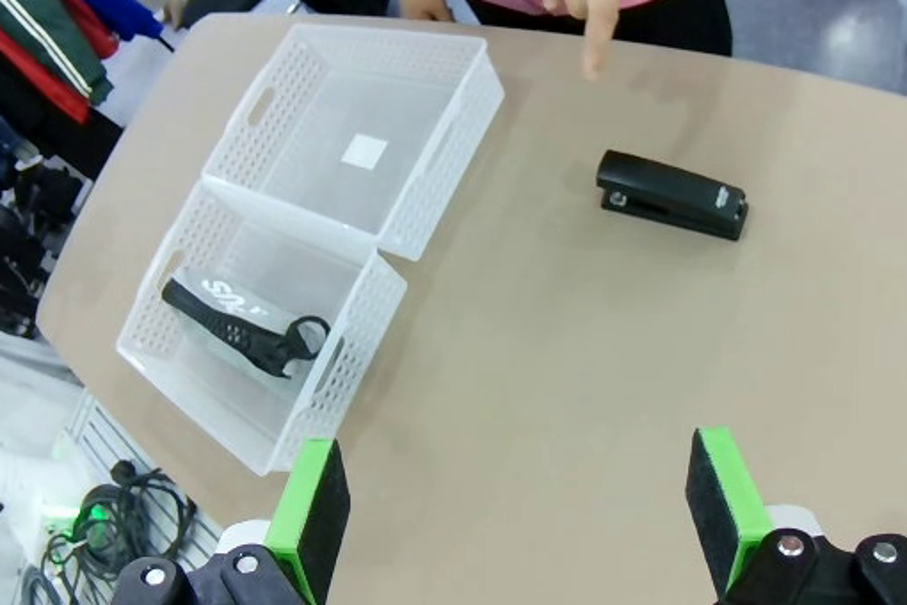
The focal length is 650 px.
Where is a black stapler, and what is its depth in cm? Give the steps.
Pixel: (642, 189)
Edge pixels: (598, 177), (746, 213)
Size in pixels = √((746 − 598)² + (213 − 177)²) = 152 px
True size ≈ 11.6 cm
Depth = focal length × true size / size in pixels = 650 × 11.6 / 152 = 49.6 cm
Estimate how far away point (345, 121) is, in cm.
70.4
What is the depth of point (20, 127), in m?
1.480
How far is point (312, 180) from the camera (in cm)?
68.8
